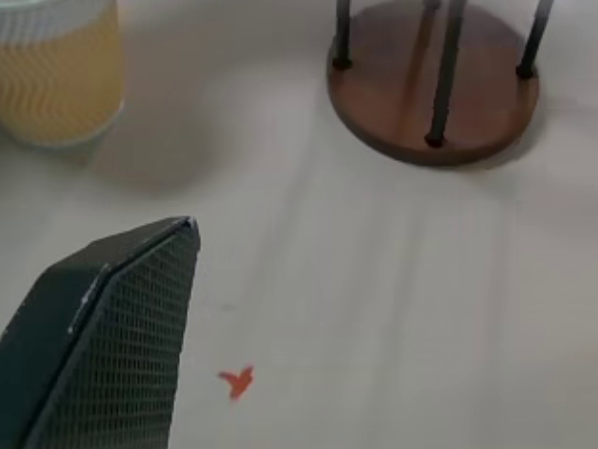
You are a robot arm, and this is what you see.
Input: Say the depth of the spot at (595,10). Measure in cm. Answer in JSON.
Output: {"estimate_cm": 40.7}
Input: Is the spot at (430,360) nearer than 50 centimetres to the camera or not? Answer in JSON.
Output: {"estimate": true}
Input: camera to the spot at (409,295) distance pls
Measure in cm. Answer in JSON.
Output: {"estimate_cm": 30.4}
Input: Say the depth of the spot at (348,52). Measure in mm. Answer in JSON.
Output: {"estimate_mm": 363}
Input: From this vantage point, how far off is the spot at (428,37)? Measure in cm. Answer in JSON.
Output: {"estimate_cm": 38.0}
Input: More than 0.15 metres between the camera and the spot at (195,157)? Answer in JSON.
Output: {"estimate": true}
